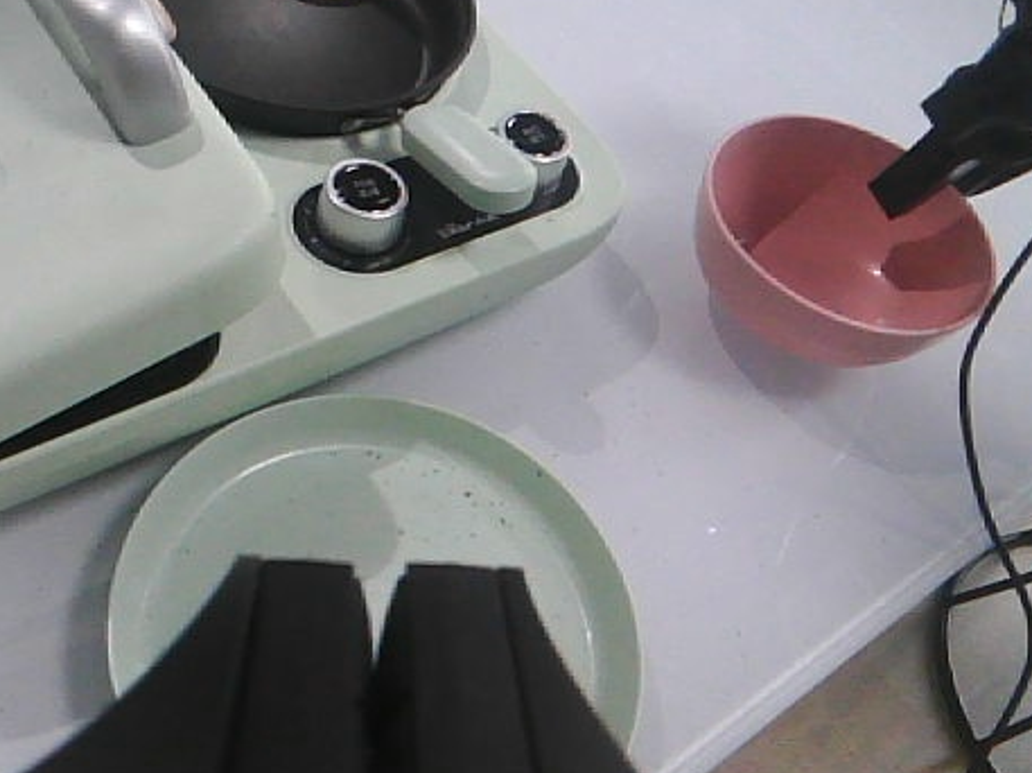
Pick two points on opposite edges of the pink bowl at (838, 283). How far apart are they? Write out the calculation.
Physical span: about 12.6 cm
Edges: (711, 163), (957, 327)
Span in the image = sqrt((957 - 711)^2 + (327 - 163)^2) = 296 px
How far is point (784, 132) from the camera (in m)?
0.534
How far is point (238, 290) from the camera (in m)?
0.345
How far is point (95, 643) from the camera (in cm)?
38.2
